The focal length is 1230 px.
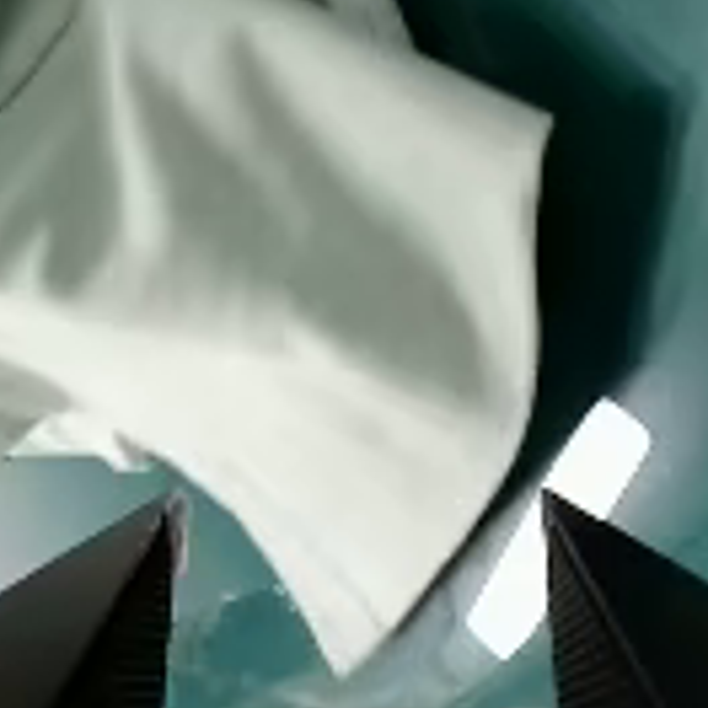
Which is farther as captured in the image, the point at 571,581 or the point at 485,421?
the point at 485,421

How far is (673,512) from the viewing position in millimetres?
213

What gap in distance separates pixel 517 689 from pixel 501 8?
139mm

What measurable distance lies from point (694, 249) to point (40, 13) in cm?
11.8

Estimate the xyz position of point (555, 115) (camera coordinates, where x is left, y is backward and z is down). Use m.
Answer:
(-0.032, -0.199, -0.038)

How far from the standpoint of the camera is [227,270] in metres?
0.21

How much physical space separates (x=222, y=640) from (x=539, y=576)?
134 millimetres

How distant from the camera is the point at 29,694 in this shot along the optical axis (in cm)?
11.2

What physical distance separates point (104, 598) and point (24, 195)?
0.337ft

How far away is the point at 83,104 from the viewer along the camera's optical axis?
21.2 cm

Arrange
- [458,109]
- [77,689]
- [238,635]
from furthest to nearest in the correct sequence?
[238,635] > [458,109] > [77,689]

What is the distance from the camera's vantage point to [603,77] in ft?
0.62

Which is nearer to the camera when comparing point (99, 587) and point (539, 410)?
point (99, 587)

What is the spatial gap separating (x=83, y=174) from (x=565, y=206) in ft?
0.27

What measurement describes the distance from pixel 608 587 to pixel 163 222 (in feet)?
0.36

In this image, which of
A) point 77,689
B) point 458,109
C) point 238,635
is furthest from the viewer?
point 238,635

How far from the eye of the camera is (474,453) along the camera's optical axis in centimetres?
21.2

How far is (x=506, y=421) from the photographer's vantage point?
0.21 meters

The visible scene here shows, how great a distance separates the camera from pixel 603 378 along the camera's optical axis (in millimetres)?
213

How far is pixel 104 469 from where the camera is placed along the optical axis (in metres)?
0.36

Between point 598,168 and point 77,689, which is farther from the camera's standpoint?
point 598,168

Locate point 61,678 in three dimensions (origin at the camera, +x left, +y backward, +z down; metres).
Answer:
(0.029, -0.119, 0.032)

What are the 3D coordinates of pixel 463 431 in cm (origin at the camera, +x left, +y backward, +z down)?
(-1.9, -21.0, 1.3)
